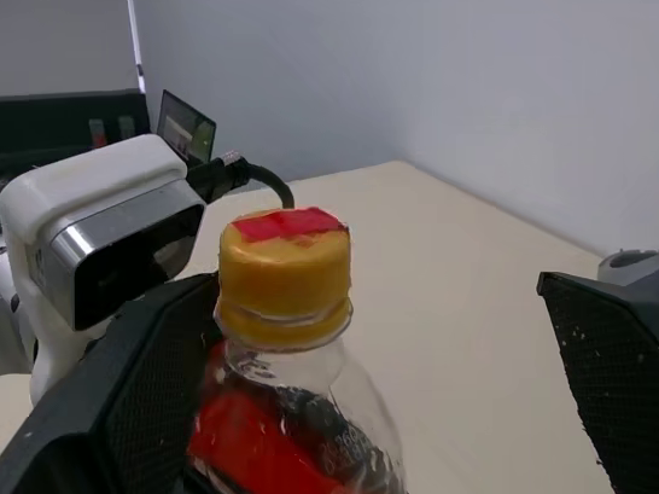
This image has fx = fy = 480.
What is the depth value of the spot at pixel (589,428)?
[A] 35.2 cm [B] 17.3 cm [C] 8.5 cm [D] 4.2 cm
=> [C] 8.5 cm
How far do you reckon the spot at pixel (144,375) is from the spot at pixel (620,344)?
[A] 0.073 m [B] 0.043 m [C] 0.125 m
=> [A] 0.073 m
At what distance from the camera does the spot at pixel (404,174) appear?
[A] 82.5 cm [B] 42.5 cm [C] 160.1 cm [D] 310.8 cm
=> [A] 82.5 cm
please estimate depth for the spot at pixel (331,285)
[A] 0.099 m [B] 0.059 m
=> [A] 0.099 m
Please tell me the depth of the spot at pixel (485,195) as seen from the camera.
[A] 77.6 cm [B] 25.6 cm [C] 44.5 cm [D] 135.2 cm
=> [A] 77.6 cm
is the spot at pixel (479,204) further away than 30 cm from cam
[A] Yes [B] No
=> [A] Yes
